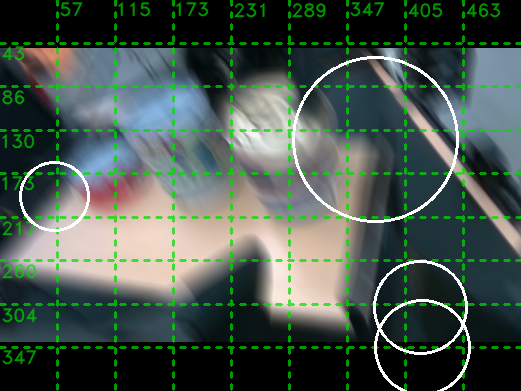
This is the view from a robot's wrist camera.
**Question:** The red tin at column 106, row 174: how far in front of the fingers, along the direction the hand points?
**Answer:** It's 284 millimetres.

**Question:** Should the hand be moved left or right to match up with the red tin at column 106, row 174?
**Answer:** The red tin at column 106, row 174? left.

